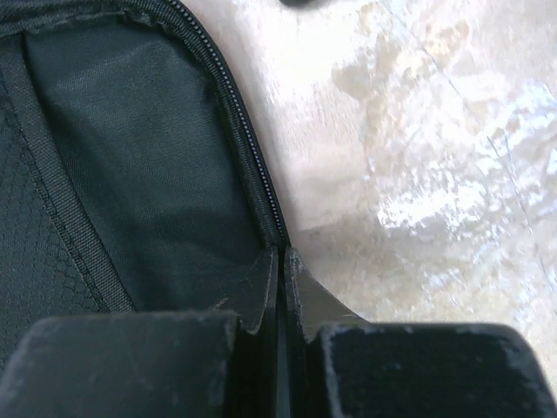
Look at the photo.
Taking depth into account, the spot at pixel (244, 146) and the spot at pixel (499, 289) are 12.5 cm apart.
The 3D distance between the spot at pixel (247, 302) and the spot at pixel (125, 138) comes to 10.2 cm.
From the lens, the spot at pixel (535, 158) is about 12.9 cm away.
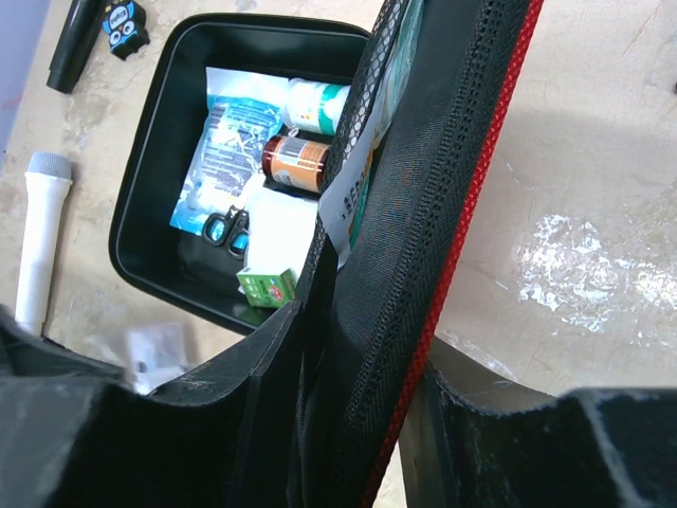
Taking depth into account, the spot at pixel (415, 213) and the spot at pixel (399, 80) are 5.8 cm apart.
The 3D distance between the spot at pixel (293, 196) and the spot at pixel (595, 310) comes to 26.0 cm.
From the lens, the spot at pixel (654, 176) is about 30.9 cm away.
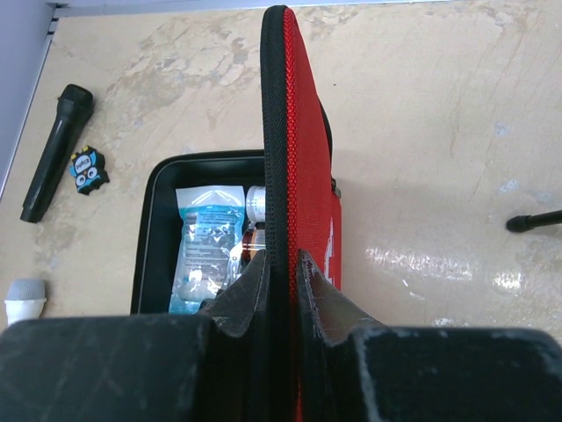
Taking depth into account, the spot at pixel (135, 212) and the spot at pixel (17, 72) are 41.7 cm apart.
The 3D distance between the spot at pixel (425, 32) and the spot at pixel (526, 307) comes to 36.1 cm.
From the lens, the spot at pixel (135, 212) is about 51.8 cm away.
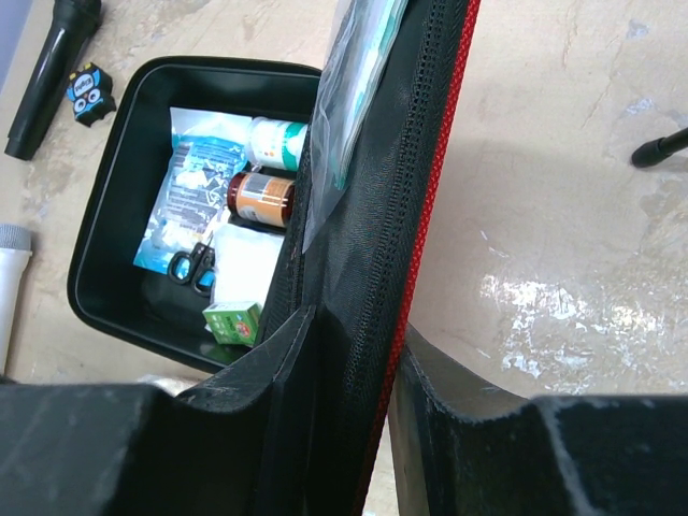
Taking depth into account, the spot at pixel (169, 82) and the spot at pixel (650, 77) are 42.1 cm apart.
The 3D distance between the spot at pixel (230, 285) and the spot at pixel (502, 185) comes to 25.3 cm.
From the lens, the spot at pixel (502, 185) is about 36.2 cm away.
